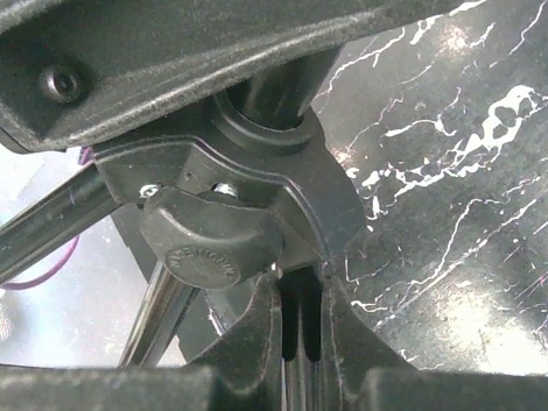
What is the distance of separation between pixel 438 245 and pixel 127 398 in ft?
0.960

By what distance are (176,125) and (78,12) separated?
1.02 inches

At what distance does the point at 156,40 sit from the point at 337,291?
0.078 meters

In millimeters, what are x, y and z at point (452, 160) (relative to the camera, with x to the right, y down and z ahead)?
(120, -31, 300)

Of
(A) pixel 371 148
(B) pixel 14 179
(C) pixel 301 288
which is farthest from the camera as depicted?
(B) pixel 14 179

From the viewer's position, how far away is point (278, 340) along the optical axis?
0.093 m

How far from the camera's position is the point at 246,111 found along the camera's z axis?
0.321ft

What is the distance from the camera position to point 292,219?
0.342ft

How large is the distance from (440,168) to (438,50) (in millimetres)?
83

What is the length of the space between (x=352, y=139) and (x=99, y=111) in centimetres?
27.6

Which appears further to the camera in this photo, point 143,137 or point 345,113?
point 345,113

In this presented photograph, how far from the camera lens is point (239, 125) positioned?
0.320 feet

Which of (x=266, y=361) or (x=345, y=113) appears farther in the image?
(x=345, y=113)

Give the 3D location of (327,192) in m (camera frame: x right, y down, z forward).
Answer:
(0.012, -0.003, 0.106)

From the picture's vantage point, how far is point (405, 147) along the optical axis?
1.057 feet

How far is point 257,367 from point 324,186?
1.81 inches

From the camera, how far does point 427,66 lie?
0.319 m

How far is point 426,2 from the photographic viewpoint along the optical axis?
6.9 centimetres

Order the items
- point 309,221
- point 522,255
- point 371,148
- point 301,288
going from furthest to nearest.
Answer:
1. point 371,148
2. point 522,255
3. point 301,288
4. point 309,221

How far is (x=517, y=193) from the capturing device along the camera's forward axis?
0.897 feet

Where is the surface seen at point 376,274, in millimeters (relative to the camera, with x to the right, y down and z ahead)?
(74, 50, 324)

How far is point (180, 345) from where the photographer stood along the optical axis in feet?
1.417

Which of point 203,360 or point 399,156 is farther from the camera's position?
point 399,156
